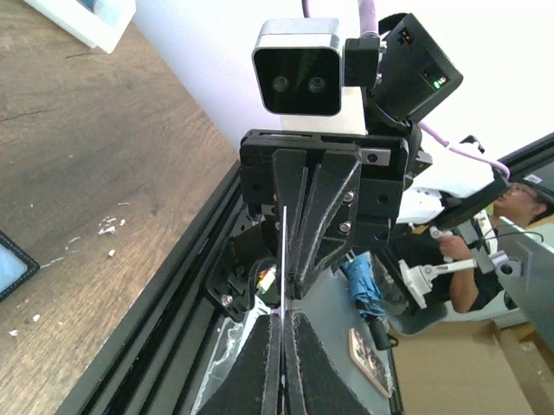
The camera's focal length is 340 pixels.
(1) Which one is closer to the lens, point column 492, row 354 or point column 445, row 45, in this image?
Solution: point column 445, row 45
(2) How much distance separates the camera from point column 186, row 88 in millimetres?
Solution: approx. 640 millimeters
(3) In terms of depth, which comes first from the camera: point column 390, row 70 or point column 208, row 211?
Solution: point column 390, row 70
(4) depth of point column 217, row 246
Report lengths in millimetres.
Solution: approx. 474 millimeters
(5) For this image, is point column 160, row 18 less than 300 millimeters away from the camera?
Solution: no
